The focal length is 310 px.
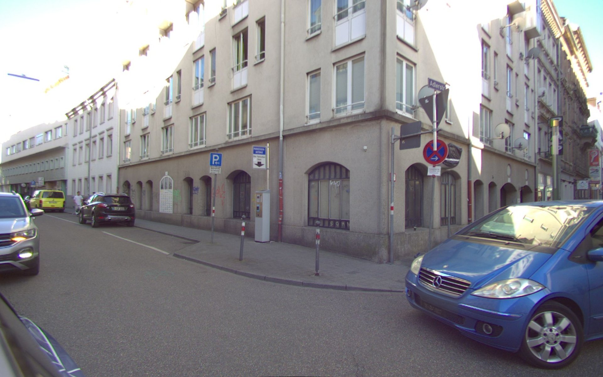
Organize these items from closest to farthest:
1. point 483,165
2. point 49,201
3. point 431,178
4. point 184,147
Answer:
point 431,178 → point 483,165 → point 184,147 → point 49,201

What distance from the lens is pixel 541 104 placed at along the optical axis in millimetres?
19494

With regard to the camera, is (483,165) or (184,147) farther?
(184,147)

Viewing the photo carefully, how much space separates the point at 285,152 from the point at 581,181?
109 feet

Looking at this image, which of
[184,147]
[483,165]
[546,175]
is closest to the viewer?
[483,165]

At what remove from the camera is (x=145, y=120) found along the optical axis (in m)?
19.6

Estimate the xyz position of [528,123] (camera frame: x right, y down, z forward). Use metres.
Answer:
(13.12, -3.53, 17.74)

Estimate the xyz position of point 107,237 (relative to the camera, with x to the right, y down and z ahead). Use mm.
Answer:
(-7250, 1864, 11985)

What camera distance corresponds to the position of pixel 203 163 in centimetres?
1403

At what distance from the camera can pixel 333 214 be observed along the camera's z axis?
29.7ft

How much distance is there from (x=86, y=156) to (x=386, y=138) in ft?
102

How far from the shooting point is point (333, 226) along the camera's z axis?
8.99 metres

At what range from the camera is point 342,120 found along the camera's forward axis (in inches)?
332

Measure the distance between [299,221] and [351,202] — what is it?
1.90 meters

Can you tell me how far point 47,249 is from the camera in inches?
351

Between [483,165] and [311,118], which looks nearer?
[311,118]

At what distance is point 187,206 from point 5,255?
34.6 feet

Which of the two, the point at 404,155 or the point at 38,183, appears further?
the point at 38,183

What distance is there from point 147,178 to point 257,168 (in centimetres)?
1154

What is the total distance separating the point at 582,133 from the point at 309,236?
36608 millimetres

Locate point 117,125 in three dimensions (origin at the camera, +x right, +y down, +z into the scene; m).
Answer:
(-13.45, -4.53, 23.45)

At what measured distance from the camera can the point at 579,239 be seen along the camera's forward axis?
120 inches

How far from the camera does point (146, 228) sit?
15.5 m
